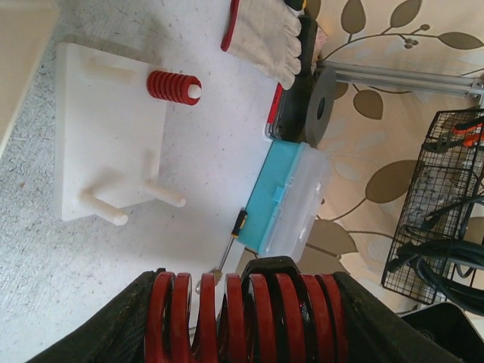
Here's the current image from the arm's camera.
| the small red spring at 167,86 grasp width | 27 mm |
